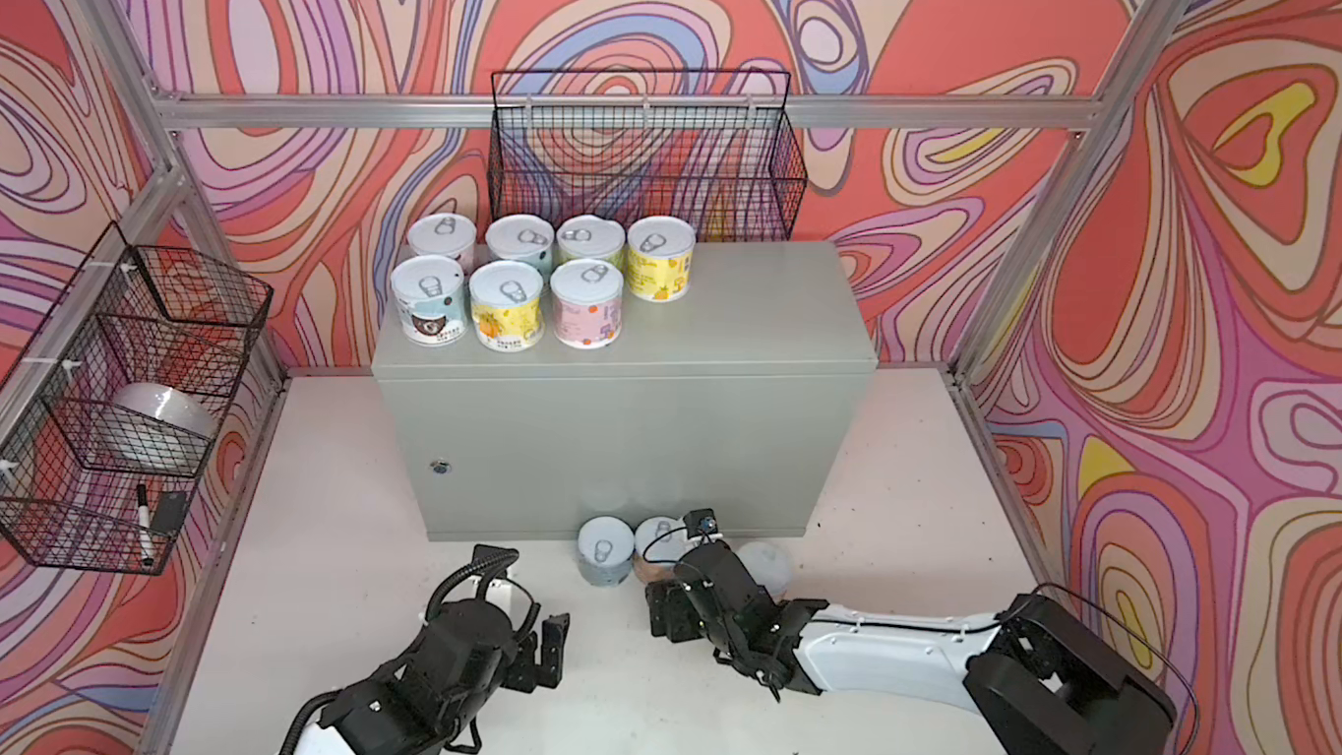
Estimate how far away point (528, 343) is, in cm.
76.2
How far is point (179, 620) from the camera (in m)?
0.98
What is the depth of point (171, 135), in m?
0.92
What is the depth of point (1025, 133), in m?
0.98
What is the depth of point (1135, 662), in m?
0.89
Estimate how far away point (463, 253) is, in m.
0.78
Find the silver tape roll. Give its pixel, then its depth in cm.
(155, 413), 74.7 cm
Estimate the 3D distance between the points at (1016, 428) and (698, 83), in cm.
73.7
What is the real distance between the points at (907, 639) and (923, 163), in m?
0.75
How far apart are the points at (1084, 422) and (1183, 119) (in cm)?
37.6
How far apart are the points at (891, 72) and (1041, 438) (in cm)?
57.3
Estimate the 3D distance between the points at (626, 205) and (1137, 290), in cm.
66.2
